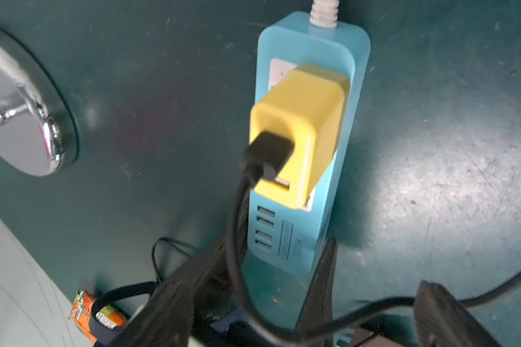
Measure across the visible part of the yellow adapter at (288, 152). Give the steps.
Physical span ~ 5.7 cm
Opposite edges: (276, 201), (310, 64)
Span in pixels = sqrt((310 - 276)**2 + (201 - 64)**2) = 141 px
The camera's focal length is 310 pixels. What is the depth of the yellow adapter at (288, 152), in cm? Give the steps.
Distance = focal length * physical span / span in pixels = 310 * 5.7 / 141 = 12.5 cm
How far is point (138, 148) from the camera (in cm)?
27.5
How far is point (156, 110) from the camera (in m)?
0.245
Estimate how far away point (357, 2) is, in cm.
15.4
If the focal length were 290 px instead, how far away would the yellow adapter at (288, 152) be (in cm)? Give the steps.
Distance = focal length * physical span / span in pixels = 290 * 5.7 / 141 = 11.7 cm
